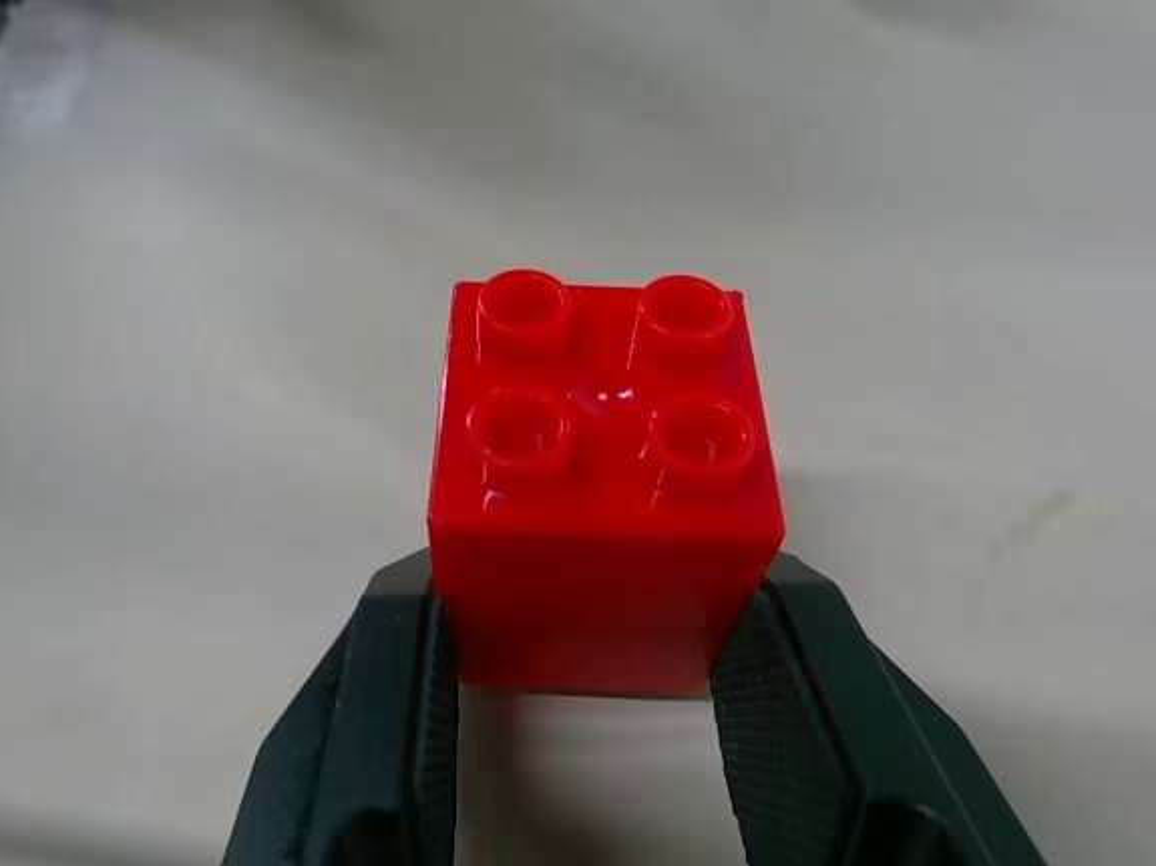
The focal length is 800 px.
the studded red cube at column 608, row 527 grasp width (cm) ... 3
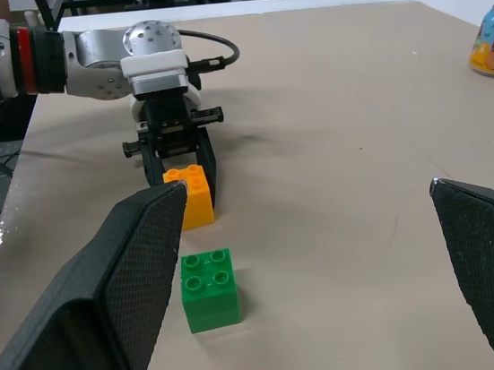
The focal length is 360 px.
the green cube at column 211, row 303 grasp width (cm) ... 3
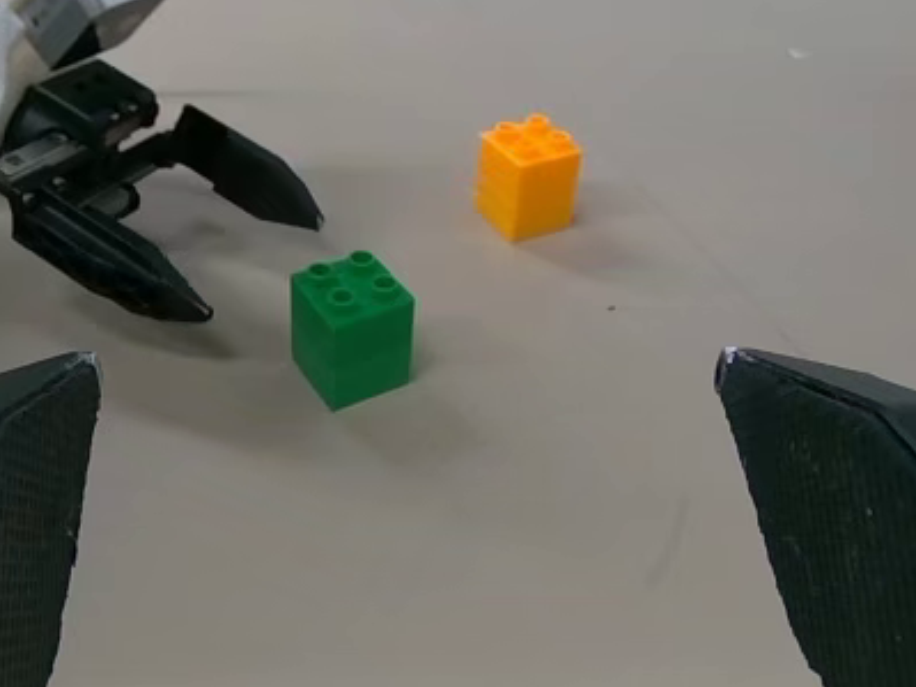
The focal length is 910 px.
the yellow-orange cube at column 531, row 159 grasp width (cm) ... 4
